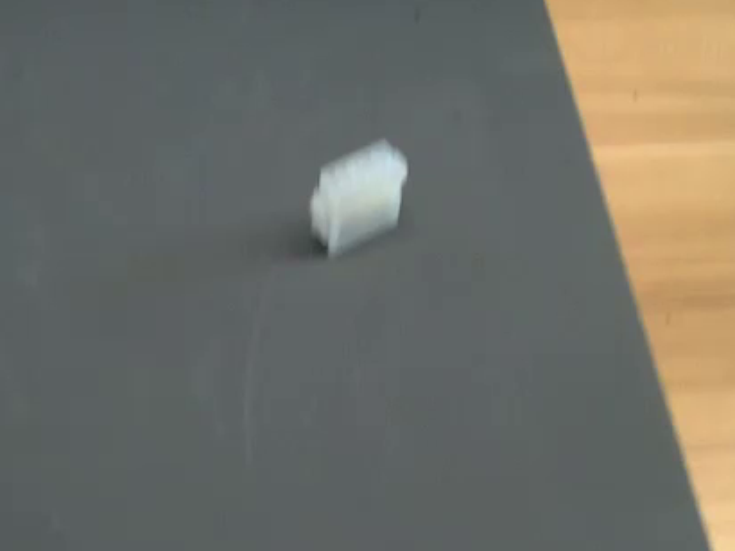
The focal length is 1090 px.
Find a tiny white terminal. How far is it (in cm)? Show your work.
Position in the image: (361, 198)
Edges: (310, 220), (408, 173)
Span in pixels = √((408 - 310)² + (220 - 173)²) = 109 px
Actual span ≈ 3.1 cm
Distance = focal length × actual span / span in pixels = 1090 × 3.1 / 109 = 31.0 cm
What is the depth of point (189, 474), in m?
0.290
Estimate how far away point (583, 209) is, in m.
0.335
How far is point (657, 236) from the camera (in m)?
0.331
